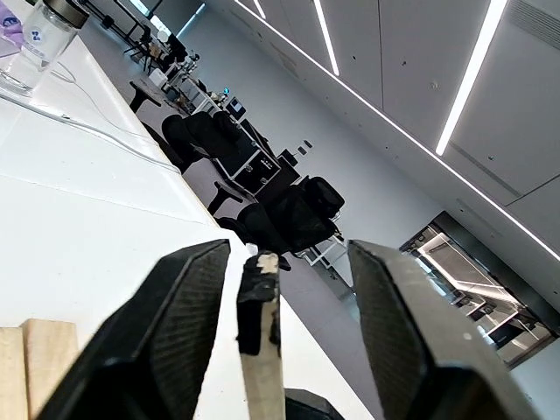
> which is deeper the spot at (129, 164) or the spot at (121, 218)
the spot at (129, 164)
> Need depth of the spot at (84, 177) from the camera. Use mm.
428 millimetres
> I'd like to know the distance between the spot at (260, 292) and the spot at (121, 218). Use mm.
437 millimetres
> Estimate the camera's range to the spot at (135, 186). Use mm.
530 millimetres
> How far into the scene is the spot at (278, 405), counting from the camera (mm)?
72 millimetres
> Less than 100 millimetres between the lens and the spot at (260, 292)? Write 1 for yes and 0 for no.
1
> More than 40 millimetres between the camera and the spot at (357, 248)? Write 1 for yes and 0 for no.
1
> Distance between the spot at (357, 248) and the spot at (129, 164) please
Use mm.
633 millimetres
